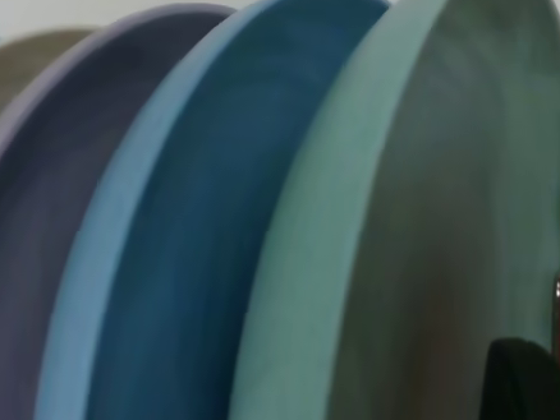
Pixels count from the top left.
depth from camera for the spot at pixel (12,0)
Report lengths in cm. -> 39.5
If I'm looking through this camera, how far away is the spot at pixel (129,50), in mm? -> 191
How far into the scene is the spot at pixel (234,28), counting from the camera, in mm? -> 171
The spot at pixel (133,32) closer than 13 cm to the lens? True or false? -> False
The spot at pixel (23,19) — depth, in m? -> 0.391
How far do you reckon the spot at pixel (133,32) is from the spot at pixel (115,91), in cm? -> 1.5
